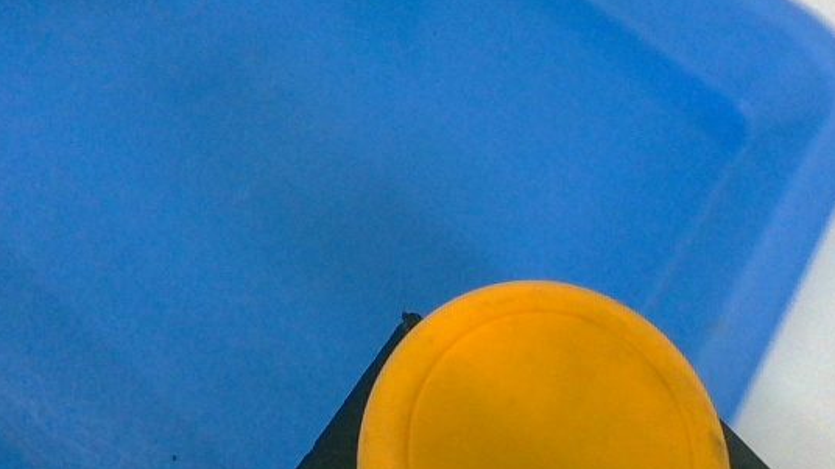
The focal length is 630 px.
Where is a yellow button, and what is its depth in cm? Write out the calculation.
Position in the image: (539, 427)
Edges: (363, 423), (718, 423)
Size in pixels = 718 - 363 = 355 px
Actual size ~ 3.9 cm
Distance = focal length * actual size / size in pixels = 630 * 3.9 / 355 = 6.9 cm
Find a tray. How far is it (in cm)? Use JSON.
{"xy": [245, 136], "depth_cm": 17.9}
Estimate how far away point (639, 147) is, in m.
0.20
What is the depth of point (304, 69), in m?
0.19
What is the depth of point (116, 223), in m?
0.16
